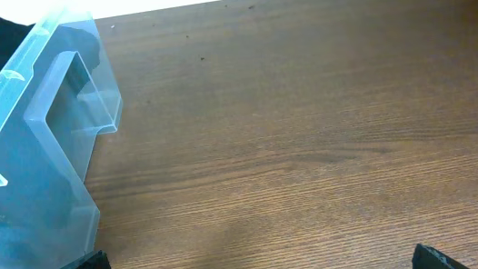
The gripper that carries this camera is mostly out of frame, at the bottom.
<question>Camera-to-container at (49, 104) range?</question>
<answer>0.196 m.</answer>
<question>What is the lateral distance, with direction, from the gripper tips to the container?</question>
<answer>0.135 m to the left.</answer>
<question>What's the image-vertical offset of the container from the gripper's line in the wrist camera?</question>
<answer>0.023 m up.</answer>
